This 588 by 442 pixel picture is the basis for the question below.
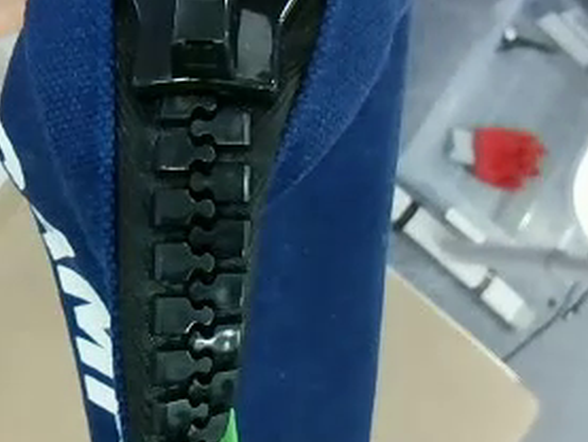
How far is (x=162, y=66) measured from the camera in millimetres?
100

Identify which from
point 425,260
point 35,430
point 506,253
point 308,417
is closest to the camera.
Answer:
point 308,417

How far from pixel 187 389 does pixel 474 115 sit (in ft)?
5.26

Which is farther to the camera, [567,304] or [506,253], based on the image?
[567,304]

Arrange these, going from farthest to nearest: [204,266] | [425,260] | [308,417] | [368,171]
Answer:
[425,260], [308,417], [368,171], [204,266]

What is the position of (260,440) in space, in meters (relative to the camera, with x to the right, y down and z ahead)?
(-0.006, 0.043, 0.147)

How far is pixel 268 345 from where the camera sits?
0.14m

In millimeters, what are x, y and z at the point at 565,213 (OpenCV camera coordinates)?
(611, -19, 1658)

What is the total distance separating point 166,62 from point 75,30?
18 mm

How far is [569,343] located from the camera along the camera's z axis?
5.744 ft

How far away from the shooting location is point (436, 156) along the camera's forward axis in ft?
5.27

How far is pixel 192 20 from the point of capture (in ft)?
0.33

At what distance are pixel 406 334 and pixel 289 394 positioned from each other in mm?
501

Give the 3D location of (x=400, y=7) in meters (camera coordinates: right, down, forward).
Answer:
(0.017, -0.033, 0.118)

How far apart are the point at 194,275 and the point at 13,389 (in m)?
0.51

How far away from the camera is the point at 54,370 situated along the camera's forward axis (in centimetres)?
55.7

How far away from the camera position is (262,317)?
0.13m

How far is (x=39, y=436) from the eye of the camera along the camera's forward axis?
1.819 feet

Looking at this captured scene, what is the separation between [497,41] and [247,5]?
5.279 ft

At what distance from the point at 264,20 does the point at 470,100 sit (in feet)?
5.23

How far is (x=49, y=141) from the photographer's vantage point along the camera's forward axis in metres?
0.11

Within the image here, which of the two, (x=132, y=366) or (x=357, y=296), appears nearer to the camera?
(x=132, y=366)

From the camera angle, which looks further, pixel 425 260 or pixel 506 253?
pixel 425 260
